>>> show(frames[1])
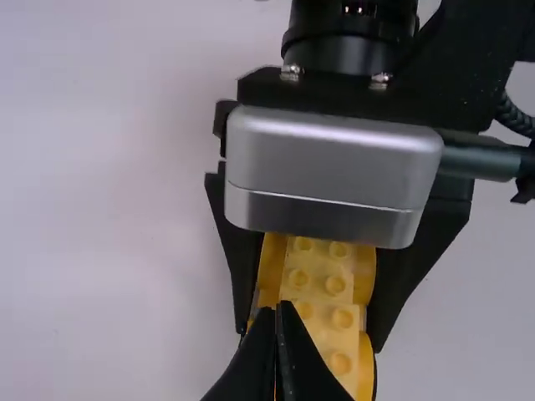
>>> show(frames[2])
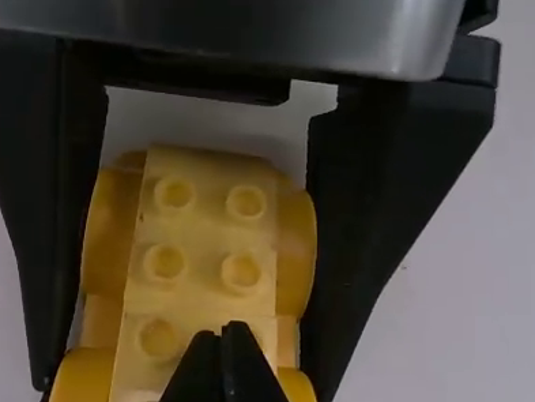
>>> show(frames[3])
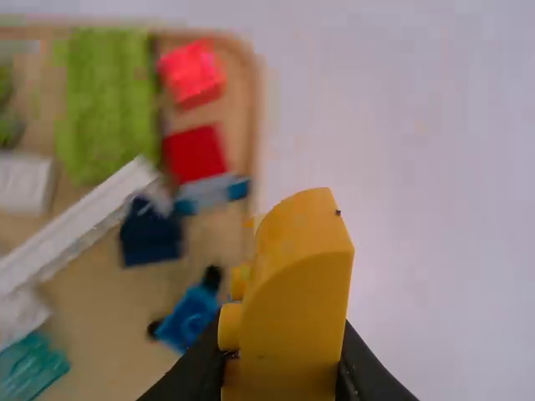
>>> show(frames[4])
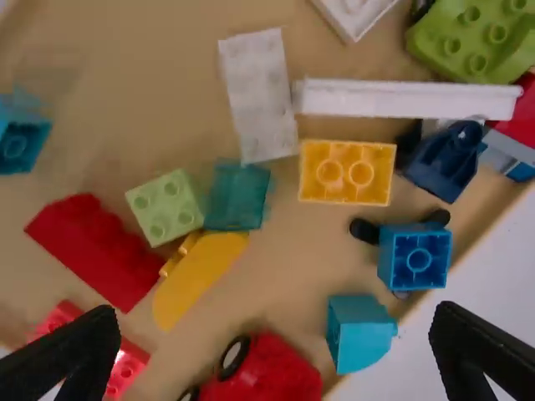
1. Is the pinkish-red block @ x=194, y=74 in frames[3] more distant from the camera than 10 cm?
yes
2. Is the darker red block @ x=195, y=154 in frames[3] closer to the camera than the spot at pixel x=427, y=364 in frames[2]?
no
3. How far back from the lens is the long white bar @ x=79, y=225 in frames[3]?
approximately 16.7 cm
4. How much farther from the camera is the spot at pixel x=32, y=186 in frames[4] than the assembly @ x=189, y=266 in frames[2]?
7.1 cm
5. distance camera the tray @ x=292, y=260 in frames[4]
approximately 20.2 cm
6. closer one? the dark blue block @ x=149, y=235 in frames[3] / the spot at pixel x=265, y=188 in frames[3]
the dark blue block @ x=149, y=235 in frames[3]
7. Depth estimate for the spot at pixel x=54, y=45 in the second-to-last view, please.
approximately 19.0 cm
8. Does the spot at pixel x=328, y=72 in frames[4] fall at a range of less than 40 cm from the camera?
yes
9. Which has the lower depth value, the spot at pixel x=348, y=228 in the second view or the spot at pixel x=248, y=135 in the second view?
the spot at pixel x=348, y=228 in the second view
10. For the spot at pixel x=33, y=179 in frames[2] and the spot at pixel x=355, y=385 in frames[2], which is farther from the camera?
the spot at pixel x=355, y=385 in frames[2]
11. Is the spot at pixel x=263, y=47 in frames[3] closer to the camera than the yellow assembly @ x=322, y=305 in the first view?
no
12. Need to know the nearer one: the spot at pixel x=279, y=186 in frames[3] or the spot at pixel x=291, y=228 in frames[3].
the spot at pixel x=291, y=228 in frames[3]
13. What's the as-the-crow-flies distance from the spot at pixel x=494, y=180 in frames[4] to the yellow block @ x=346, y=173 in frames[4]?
approximately 9.6 cm
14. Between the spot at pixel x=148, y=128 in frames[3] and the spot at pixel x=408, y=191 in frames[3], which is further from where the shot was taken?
the spot at pixel x=408, y=191 in frames[3]
